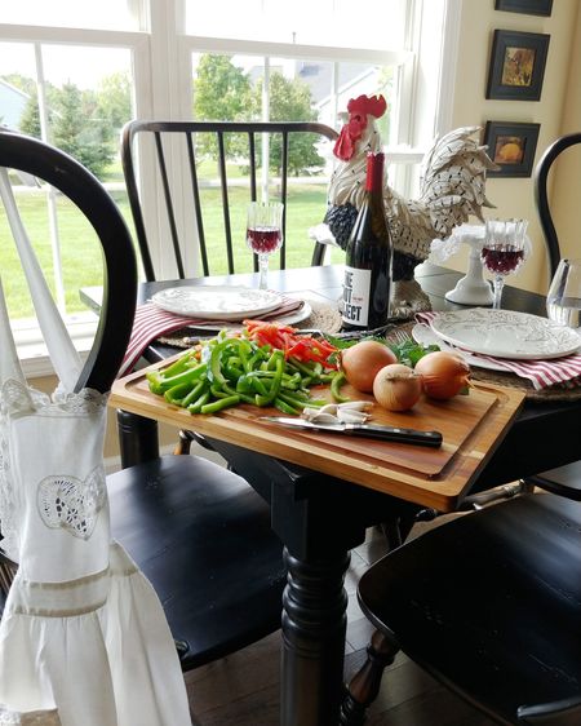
Query: At what distance from the camera does the chef knife @ column 363, row 430 appear?
Options: 7.3 feet | 4.7 feet
Result: 4.7 feet
Query: Give the depth of the wine bottle @ column 368, row 257 relative to the camera.
Options: 4.1 feet | 5.9 feet | 8.6 feet
Result: 5.9 feet
Query: distance camera the surface at column 508, row 410
Options: 5.0 feet | 8.8 feet
Result: 5.0 feet
Query: Estimate, in the real 3D scene, the distance from the ceramic rooster figurine @ column 407, row 215 to the stemmed wine glass @ column 264, row 233.
Options: 1.0 feet | 0.5 feet | 2.1 feet
Result: 1.0 feet
Query: Determine whether the surface at column 67, row 415 or the ceramic rooster figurine @ column 407, row 215 is closer to the camera.
Options: the ceramic rooster figurine @ column 407, row 215 | the surface at column 67, row 415
Result: the surface at column 67, row 415
Query: I wonder if the surface at column 12, row 510 is further away from the camera than the red and white striped napkin @ column 172, row 322.
Options: No | Yes
Result: No
